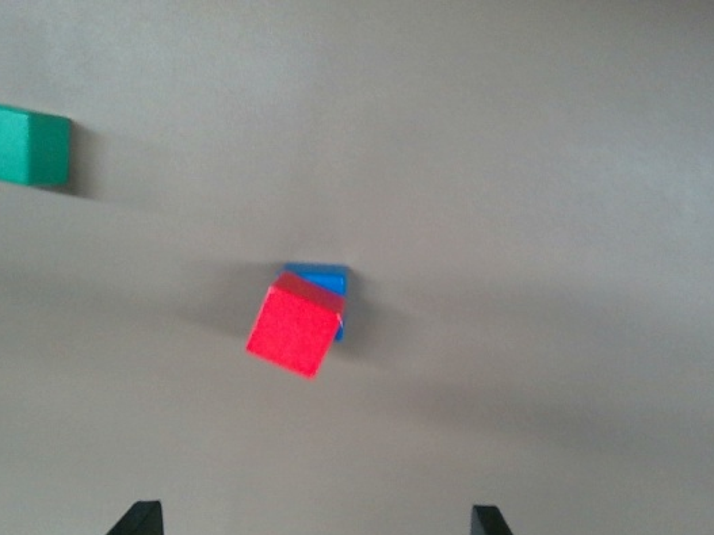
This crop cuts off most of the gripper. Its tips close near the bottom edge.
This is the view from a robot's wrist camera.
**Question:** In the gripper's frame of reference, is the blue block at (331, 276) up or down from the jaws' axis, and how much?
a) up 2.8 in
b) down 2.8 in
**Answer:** a) up 2.8 in

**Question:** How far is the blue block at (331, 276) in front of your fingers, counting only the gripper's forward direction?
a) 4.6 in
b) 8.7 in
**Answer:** b) 8.7 in

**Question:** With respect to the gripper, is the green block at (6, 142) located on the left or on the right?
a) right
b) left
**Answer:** b) left

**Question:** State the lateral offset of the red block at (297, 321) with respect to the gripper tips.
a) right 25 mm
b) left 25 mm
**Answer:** b) left 25 mm

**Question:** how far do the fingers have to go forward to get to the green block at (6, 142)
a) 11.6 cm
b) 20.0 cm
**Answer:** b) 20.0 cm

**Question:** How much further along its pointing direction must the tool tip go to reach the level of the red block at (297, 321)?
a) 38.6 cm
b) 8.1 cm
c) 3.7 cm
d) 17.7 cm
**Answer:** d) 17.7 cm

